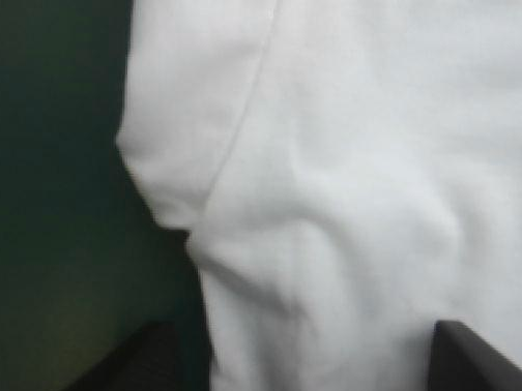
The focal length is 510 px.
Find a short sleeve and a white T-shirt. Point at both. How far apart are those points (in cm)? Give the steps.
Short sleeve: pixel (184, 47), depth ≈ 11.6 cm
White T-shirt: pixel (377, 170), depth ≈ 12.3 cm
Offset in the image plane ≈ 5.2 cm
Depth offset = 12.3 - 11.6 = 0.7 cm
Total distance = √(offset in the image plane² + depth offset²) = √(5.2² + 0.7²) = 5.2 cm
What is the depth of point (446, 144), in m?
0.13
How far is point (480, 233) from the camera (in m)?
0.13
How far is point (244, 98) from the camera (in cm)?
12.0
